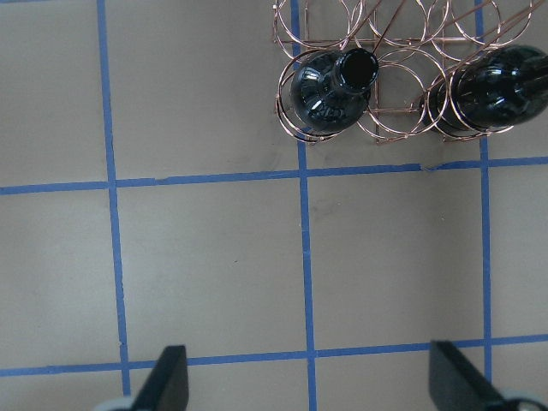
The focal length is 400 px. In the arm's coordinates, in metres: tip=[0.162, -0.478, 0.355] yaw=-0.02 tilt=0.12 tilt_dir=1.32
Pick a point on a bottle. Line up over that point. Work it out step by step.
Bottle: at (330, 109)
Where the gripper would land: (279, 251)
Gap right in the picture ≈ 0.041 m
Gap up in the picture ≈ 0.140 m
Picture right, in the arm's axes = (cos(yaw), sin(yaw)) = (cos(-0.02), sin(-0.02)) = (1.000, -0.020)
Picture up, in the arm's axes = (-sin(yaw), cos(yaw)) = (0.020, 1.000)
Move = gap right × picture right + gap up × picture up = 0.041 × (1.000, -0.020) + 0.140 × (0.020, 1.000) = (0.044, 0.139) m
Goal = tip + move = (0.162, -0.478) + (0.044, 0.139) = (0.206, -0.339) m
Distance to move = √(0.044² + 0.139²) = 0.146 m
Lined up before the move (within 0.02 m)? 0.146 ≥ 0.02, so no
